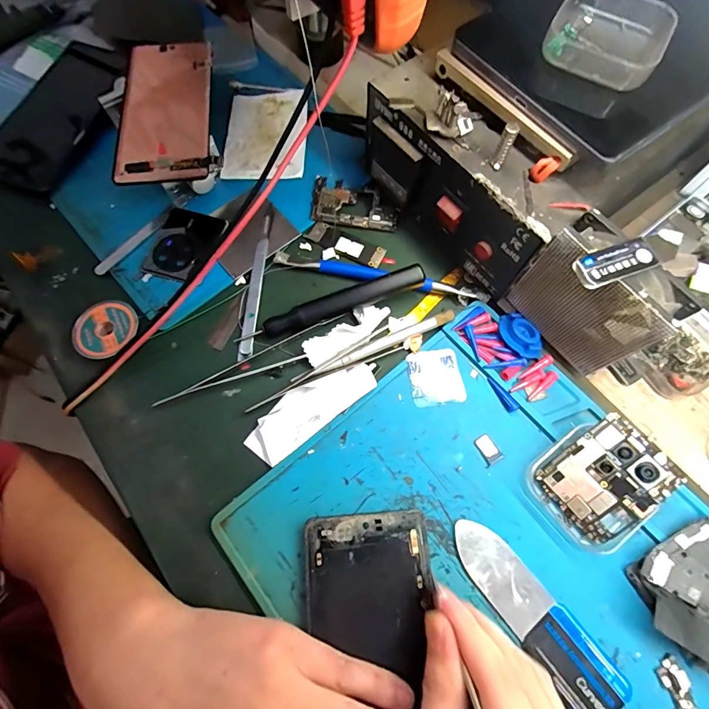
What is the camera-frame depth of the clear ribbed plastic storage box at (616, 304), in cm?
24.8
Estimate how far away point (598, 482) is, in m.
0.225
